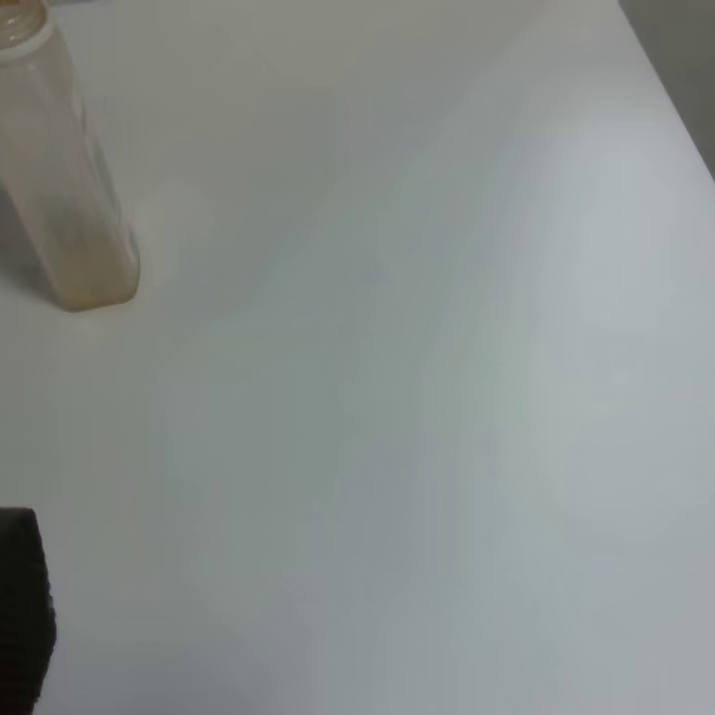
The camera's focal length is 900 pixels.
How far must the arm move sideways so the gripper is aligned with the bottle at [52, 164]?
Best guess: 5.7 inches left.
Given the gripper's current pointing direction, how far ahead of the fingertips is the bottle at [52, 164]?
12.0 inches.
